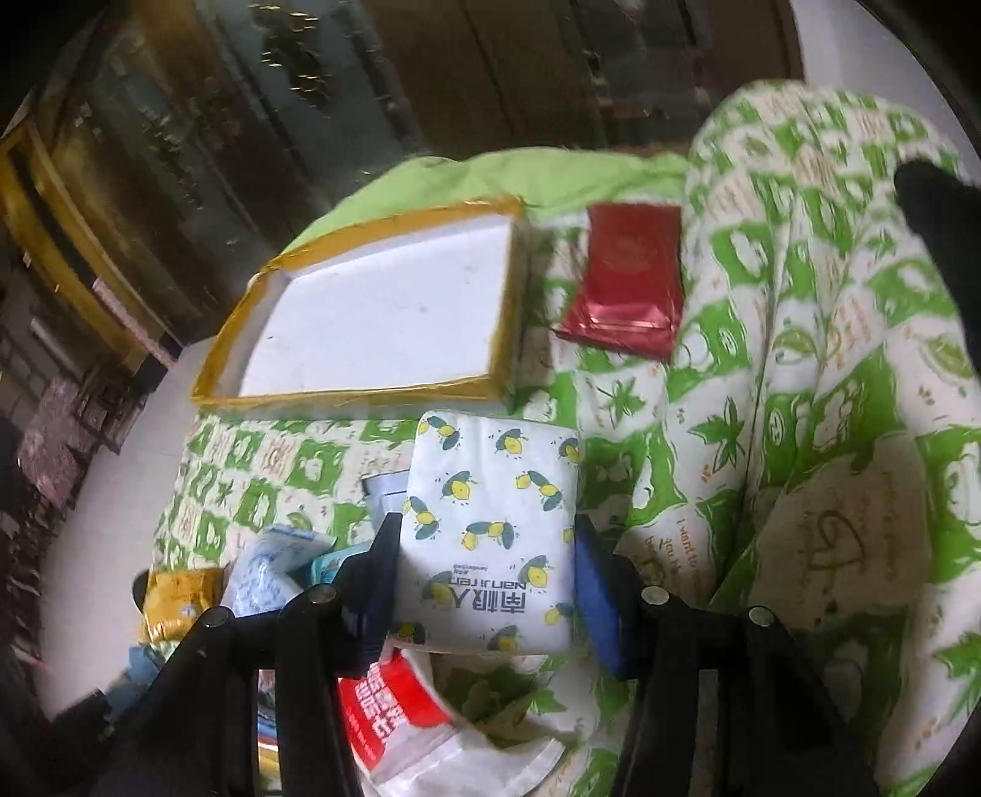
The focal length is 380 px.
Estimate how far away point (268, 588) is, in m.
0.16
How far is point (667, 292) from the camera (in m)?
0.20
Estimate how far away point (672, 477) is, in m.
0.13
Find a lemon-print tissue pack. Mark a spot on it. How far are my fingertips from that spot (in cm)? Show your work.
Where the fingertips would meet: pixel (487, 527), depth ≈ 12.9 cm
Lemon-print tissue pack: pixel (491, 528), depth ≈ 10.5 cm
Forward = object depth - fingertip depth = 10.5 - 12.9 = -2.4 cm
Right of the fingertips ≈ 0.1 cm
Down from the fingertips ≈ -0.7 cm
Total distance = sqrt(forward^2 + right^2 + down^2) = sqrt((-2.4)^2 + 0.1^2 + (-0.7)^2) = 2.5 cm
